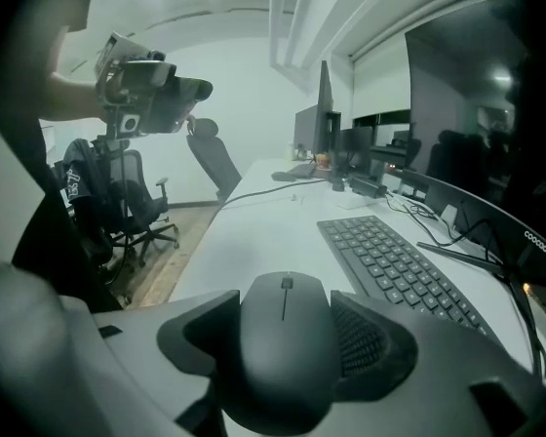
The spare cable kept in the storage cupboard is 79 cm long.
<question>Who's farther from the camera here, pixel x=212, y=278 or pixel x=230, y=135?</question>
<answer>Pixel x=230, y=135</answer>
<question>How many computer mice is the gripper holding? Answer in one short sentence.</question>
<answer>The gripper is holding one computer mouse.</answer>
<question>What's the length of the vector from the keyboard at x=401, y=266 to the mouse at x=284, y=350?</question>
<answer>182 mm</answer>
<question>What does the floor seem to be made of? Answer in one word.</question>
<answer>Wood</answer>
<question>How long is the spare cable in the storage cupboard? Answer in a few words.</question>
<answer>79 cm</answer>
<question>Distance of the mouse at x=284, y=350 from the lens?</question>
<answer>55 mm</answer>
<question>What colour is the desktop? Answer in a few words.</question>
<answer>White</answer>
